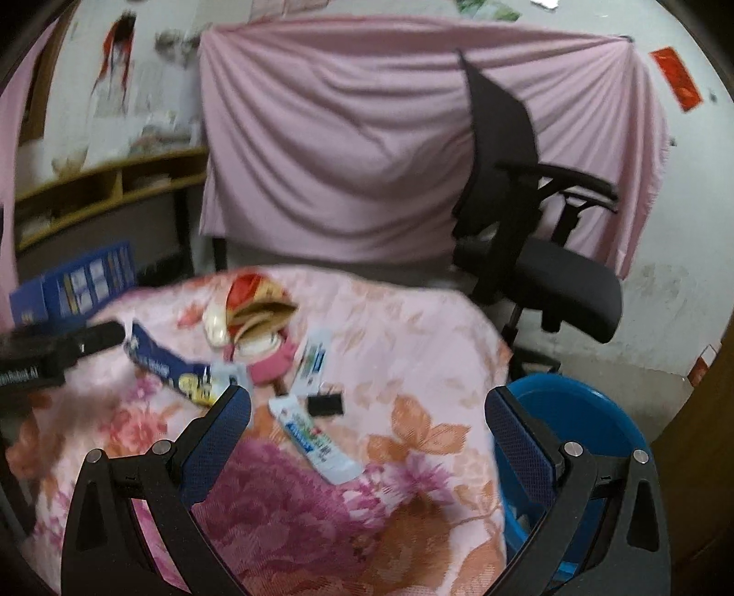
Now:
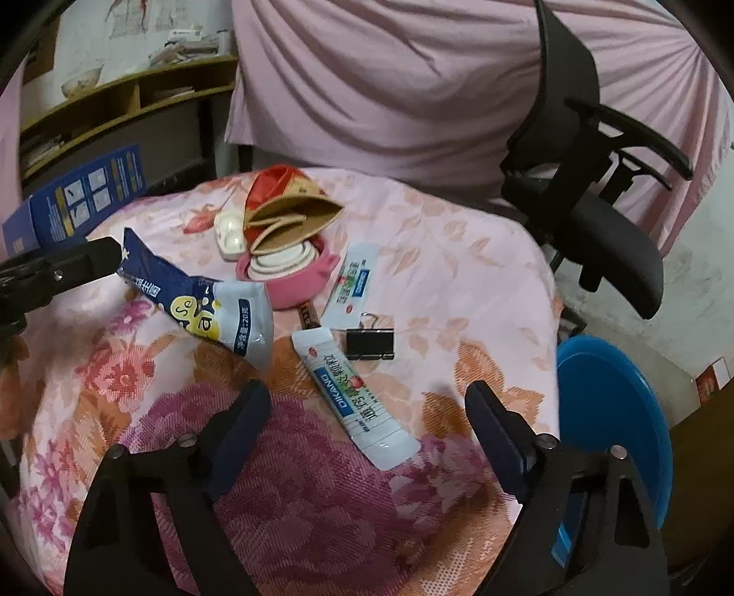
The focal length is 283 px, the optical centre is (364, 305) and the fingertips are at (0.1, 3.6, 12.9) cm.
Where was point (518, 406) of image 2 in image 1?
[445, 438]
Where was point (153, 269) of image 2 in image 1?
[161, 355]
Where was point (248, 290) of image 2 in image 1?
[235, 370]
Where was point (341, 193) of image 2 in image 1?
[301, 290]
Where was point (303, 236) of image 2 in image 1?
[271, 329]
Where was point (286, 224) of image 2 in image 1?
[258, 322]
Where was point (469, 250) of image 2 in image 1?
[405, 325]
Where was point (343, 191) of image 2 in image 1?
[303, 288]
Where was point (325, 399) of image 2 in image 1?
[294, 443]
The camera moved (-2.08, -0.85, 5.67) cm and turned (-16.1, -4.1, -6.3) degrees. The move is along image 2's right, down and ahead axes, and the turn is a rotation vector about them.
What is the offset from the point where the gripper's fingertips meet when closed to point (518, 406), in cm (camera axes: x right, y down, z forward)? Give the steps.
Match in image 1: (445, 438)
Lens distortion: too large to triangulate
Depth by eye ≈ 12.4 cm
Right of the camera ≈ 8.0 cm
Down from the camera ≈ 5.2 cm
From the fingertips = (right, down, depth) - fingertips = (8.0, 5.2, 12.4) - (0.1, 3.6, 12.9) = (7.9, 1.6, -0.5) cm
Between the fingers? no
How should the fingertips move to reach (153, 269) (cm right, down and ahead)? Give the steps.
Match in image 1: (161, 355)
Lens distortion: too large to triangulate
Depth by eye ≈ 13.3 cm
Right of the camera ≈ -12.6 cm
Down from the camera ≈ -2.2 cm
From the fingertips = (right, down, depth) - fingertips = (-12.6, -2.2, 13.3) - (0.1, 3.6, 12.9) = (-12.7, -5.8, 0.4) cm
Between the fingers? no
